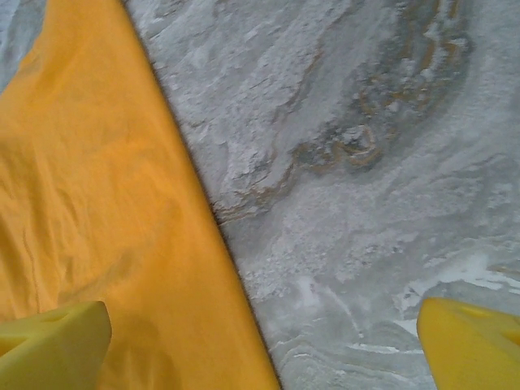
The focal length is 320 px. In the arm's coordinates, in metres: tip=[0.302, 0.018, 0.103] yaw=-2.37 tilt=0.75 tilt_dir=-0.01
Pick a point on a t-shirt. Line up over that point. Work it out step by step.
T-shirt: pixel (90, 187)
Going straight down, the gripper lands at: (355, 269)
Offset right in the image ≈ -0.238 m
Offset up in the image ≈ 0.058 m
Image right, in the arm's axes = (cos(yaw), sin(yaw)) = (cos(-2.37), sin(-2.37)) = (-0.717, -0.697)
Image up, in the arm's axes = (-sin(yaw), cos(yaw)) = (0.697, -0.717)
Move = offset right * image right + offset up * image up = -0.238 * (-0.717, -0.697) + 0.058 * (0.697, -0.717) = (0.211, 0.124) m
Goal = tip + move = (0.302, 0.018) + (0.211, 0.124) = (0.513, 0.142) m
Distance to move = sqrt(0.211^2 + 0.124^2) = 0.245 m
Lined up before the move (within 0.02 m)? 0.245 >= 0.02, so no
